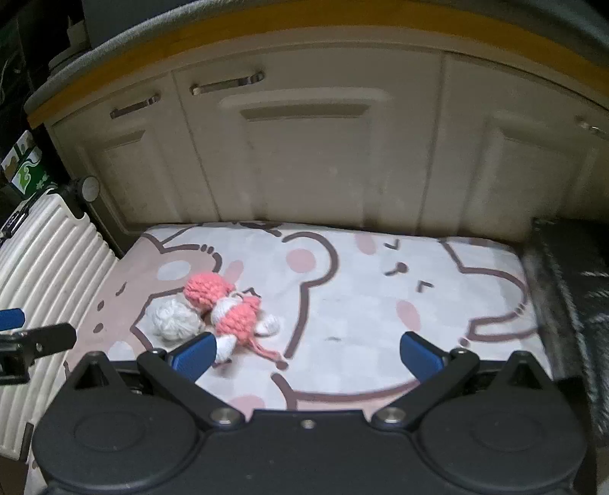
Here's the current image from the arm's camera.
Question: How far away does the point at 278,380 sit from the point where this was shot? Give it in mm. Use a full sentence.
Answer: Seen from the camera, the point at 278,380 lies at a depth of 273mm.

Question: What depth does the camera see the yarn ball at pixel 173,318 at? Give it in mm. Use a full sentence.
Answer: From where the picture was taken, the yarn ball at pixel 173,318 is about 308mm away.

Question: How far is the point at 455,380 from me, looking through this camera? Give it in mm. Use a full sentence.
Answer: The point at 455,380 appears at a camera distance of 67mm.

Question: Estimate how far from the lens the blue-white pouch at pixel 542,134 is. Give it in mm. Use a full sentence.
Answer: There isn't a blue-white pouch in this view.

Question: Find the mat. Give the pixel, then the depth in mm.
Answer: 362,305, 351mm

